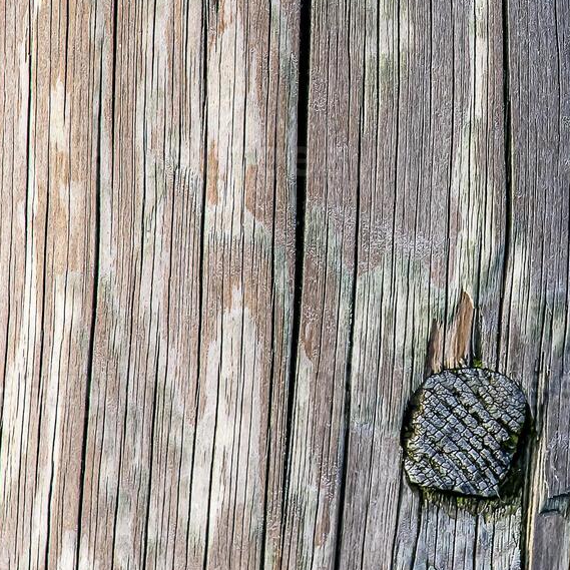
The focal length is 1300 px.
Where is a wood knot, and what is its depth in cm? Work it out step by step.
Position in the image: (466, 433)
Endpoints: (439, 490), (493, 371)
Size in the image = √((493 - 439)² + (490 - 371)²) = 131 px
True size ≈ 2.5 cm
Depth = focal length · true size / size in the image = 1300 · 2.5 / 131 = 24.8 cm
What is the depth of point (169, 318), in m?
0.247
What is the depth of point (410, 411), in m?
0.248
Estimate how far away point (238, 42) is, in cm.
24.4
